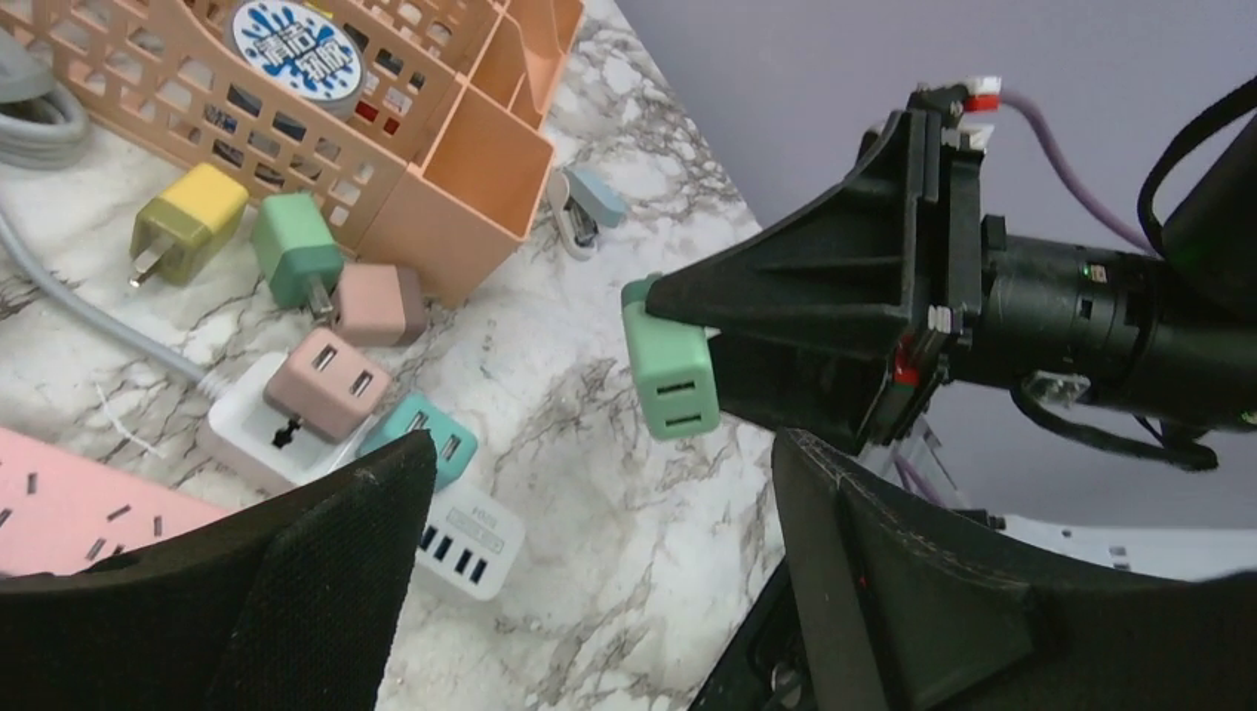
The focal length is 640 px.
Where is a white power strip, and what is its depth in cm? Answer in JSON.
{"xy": [473, 532], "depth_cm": 32.8}
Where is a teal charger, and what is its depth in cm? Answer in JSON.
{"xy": [417, 415], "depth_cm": 28.5}
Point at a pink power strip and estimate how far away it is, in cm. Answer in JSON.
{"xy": [85, 511], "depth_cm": 23.7}
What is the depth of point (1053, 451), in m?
0.668
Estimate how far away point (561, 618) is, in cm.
37.4
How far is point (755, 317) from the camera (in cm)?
20.2
